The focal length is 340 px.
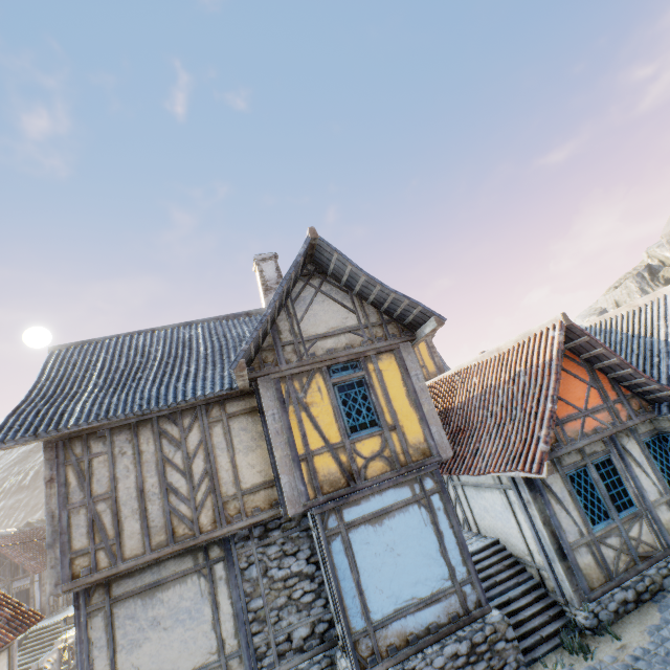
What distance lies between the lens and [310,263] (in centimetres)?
909

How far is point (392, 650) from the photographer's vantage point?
249 inches

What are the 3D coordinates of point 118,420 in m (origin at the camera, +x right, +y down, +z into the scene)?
(-4.76, 1.88, 7.38)

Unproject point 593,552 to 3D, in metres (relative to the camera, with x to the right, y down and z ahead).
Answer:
(5.84, 4.92, 7.59)

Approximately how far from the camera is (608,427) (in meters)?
8.25

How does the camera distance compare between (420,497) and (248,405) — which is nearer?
(420,497)

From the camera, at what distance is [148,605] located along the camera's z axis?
7.07 m

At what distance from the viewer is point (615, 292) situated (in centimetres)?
4284

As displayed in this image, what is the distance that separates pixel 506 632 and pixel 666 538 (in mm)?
4864

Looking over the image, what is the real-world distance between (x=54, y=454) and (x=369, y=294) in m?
7.98

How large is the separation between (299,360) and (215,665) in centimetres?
651

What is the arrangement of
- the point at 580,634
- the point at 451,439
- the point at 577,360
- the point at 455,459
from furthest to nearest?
the point at 451,439 → the point at 455,459 → the point at 577,360 → the point at 580,634

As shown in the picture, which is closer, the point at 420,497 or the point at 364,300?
the point at 420,497

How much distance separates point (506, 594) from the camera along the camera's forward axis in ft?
25.9

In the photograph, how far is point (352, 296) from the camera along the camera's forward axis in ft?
29.5

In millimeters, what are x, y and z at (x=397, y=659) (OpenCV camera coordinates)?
(1169, 6079, 6285)

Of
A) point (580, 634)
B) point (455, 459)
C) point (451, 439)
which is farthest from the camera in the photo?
point (451, 439)

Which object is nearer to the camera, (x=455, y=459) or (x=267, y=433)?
(x=267, y=433)

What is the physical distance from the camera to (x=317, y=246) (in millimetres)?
8414

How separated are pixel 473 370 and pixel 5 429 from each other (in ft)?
40.7

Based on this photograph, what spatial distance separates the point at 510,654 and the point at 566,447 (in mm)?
4292

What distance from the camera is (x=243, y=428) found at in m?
8.15

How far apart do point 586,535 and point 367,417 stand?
18.7ft
